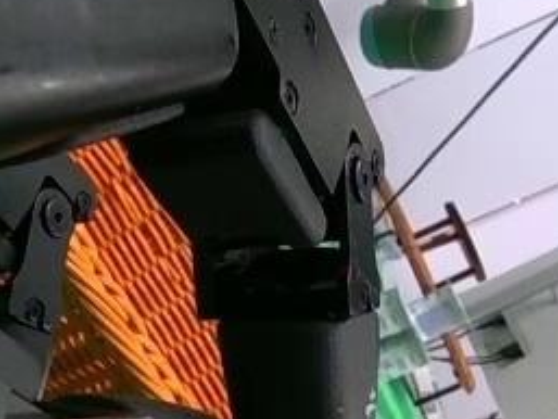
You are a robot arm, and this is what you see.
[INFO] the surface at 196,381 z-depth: 48.2 centimetres
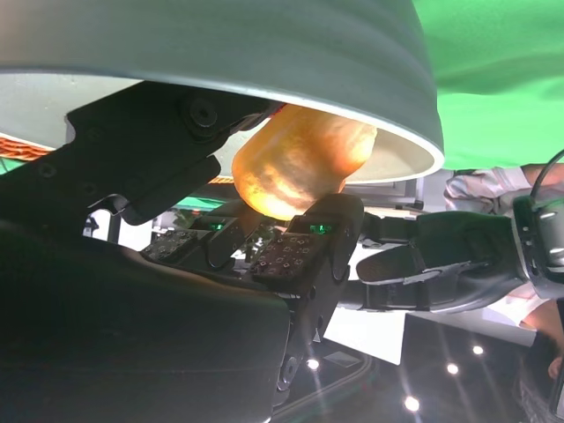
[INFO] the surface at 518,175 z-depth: 70.5 centimetres
